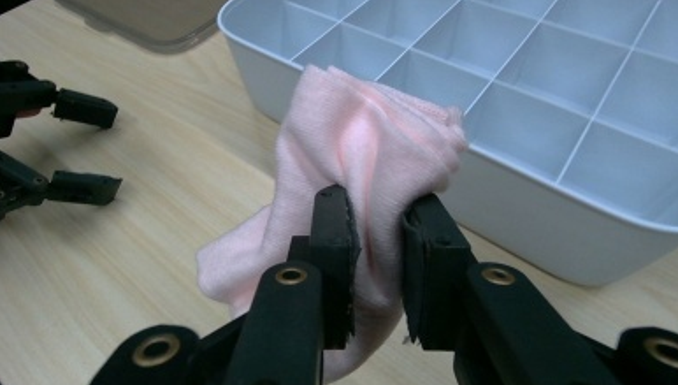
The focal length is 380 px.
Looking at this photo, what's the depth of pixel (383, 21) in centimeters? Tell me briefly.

Roughly 33.6 centimetres.

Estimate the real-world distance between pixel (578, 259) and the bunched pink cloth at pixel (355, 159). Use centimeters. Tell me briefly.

About 16.5 centimetres.

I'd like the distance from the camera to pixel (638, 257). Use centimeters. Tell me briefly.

17.5 centimetres or so.

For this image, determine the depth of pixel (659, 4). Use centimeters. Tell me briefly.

It's 28.4 centimetres away.

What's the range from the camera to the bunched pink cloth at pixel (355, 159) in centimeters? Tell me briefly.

9.1 centimetres or so.

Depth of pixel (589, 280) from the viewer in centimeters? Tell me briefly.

I'd say 20.8 centimetres.

